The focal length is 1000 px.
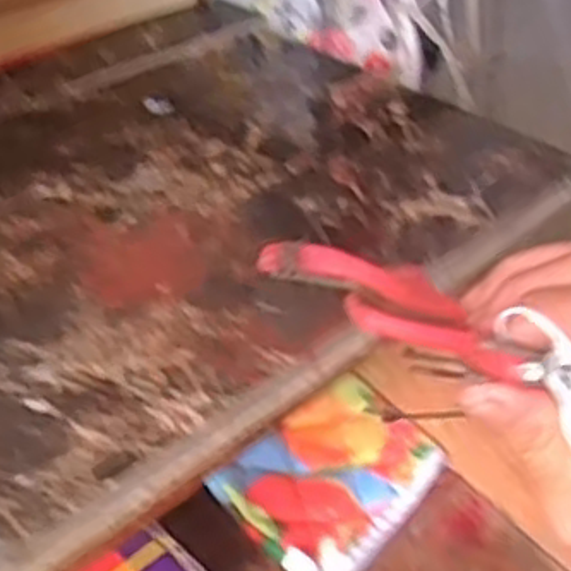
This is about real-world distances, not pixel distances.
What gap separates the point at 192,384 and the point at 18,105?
0.852ft

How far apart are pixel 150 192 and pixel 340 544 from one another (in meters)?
0.218

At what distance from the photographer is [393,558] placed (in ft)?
1.911

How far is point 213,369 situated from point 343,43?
0.364 metres

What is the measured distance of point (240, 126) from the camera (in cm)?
57.5

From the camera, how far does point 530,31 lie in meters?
0.921

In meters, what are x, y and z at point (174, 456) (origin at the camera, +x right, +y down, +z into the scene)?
(-0.040, 0.062, 0.382)

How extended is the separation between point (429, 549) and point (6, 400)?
0.290 meters

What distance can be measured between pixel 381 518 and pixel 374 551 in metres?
0.021

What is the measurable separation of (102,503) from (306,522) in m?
0.229

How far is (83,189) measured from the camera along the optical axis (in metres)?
0.517

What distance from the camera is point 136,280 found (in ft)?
1.503

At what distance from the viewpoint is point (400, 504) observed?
591 millimetres

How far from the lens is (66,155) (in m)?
0.544

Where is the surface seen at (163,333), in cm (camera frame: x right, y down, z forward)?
(-5.0, 1.9, 42.8)

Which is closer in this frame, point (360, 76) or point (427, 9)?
point (360, 76)

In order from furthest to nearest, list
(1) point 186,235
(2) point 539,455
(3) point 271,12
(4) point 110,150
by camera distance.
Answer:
(3) point 271,12, (4) point 110,150, (1) point 186,235, (2) point 539,455

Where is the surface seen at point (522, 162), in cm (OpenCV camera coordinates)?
(13.1, -6.8, 54.3)

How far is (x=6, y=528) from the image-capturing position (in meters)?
0.347

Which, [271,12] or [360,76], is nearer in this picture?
[360,76]

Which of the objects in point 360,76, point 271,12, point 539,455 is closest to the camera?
point 539,455

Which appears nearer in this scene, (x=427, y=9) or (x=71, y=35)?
(x=71, y=35)

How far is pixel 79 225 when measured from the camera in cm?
49.2
